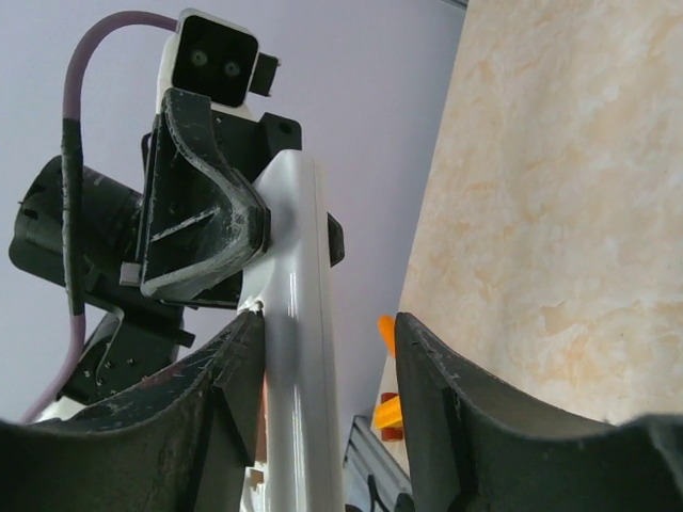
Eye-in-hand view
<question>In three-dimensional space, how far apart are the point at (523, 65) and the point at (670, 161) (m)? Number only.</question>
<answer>0.259</answer>
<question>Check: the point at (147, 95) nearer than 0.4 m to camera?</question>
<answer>no</answer>
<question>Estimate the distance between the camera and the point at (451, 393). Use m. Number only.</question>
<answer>0.084</answer>
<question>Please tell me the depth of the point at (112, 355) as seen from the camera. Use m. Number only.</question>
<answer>0.286</answer>
